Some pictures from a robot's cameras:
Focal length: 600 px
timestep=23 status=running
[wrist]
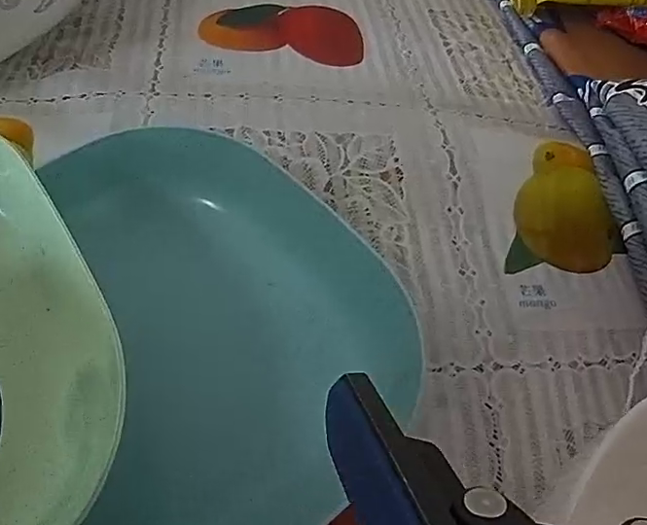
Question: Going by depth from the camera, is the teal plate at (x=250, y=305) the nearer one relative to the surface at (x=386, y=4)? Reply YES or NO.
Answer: YES.

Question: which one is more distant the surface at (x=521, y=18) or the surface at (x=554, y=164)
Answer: The surface at (x=521, y=18).

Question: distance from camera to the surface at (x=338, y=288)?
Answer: 189 millimeters.

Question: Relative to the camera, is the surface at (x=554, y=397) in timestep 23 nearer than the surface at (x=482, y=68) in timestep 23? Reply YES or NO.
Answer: YES.

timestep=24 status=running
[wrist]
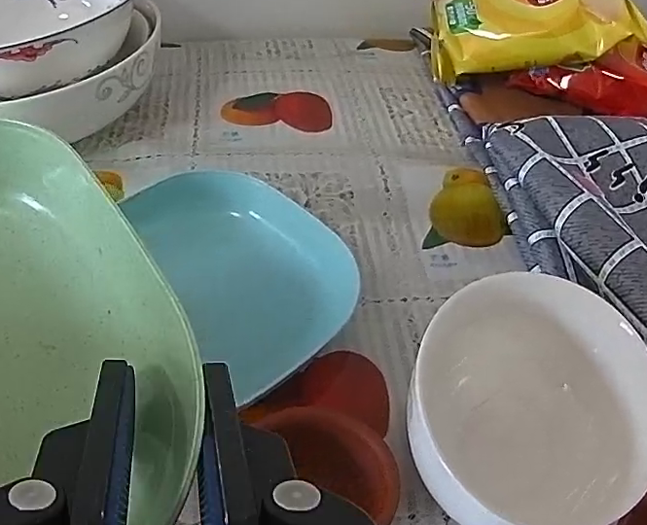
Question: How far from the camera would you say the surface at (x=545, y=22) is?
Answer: 417 millimeters.

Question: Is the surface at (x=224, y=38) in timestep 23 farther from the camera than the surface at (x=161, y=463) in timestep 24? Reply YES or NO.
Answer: YES.

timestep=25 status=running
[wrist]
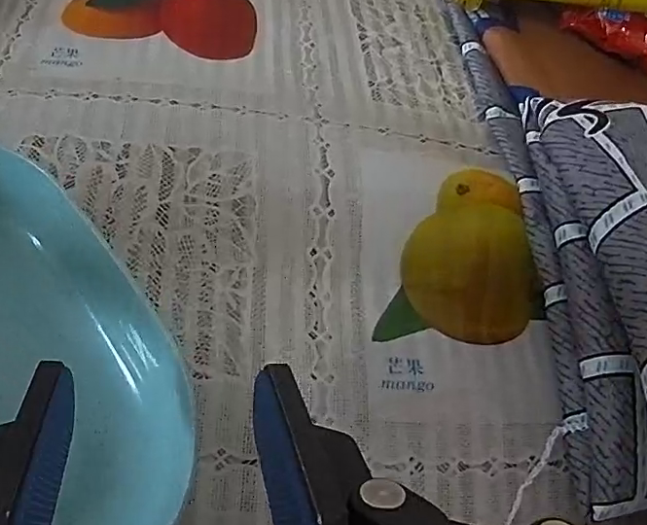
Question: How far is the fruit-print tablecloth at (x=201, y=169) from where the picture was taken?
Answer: 196 millimeters.

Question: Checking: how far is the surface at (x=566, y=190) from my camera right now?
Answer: 182 millimeters.

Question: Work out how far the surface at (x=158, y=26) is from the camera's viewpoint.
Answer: 231 millimeters.

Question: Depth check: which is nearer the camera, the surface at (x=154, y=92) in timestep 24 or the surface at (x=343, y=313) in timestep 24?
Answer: The surface at (x=343, y=313) in timestep 24.

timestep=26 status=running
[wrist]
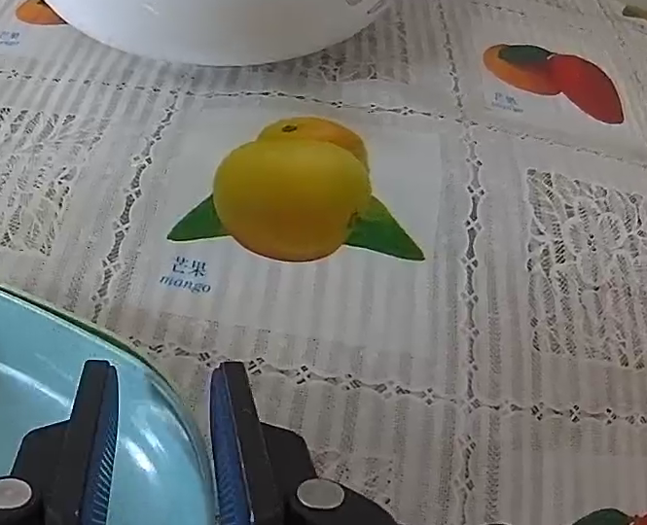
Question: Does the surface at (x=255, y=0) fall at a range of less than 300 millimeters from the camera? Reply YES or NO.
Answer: YES.

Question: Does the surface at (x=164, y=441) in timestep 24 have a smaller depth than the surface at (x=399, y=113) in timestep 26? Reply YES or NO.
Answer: YES.

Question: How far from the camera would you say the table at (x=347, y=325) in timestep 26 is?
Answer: 194 millimeters.

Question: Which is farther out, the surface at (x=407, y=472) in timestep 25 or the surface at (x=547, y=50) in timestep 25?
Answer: The surface at (x=547, y=50) in timestep 25.

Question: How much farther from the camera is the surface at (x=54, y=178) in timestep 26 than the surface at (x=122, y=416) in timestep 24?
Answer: 112 millimeters.

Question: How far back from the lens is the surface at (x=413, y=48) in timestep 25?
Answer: 258 millimeters.

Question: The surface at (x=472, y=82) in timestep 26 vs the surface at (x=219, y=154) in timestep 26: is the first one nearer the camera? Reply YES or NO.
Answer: NO.

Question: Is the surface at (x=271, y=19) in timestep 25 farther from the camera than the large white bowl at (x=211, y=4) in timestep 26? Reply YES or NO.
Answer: YES.

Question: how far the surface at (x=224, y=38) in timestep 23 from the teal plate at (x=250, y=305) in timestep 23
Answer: 152 millimeters.

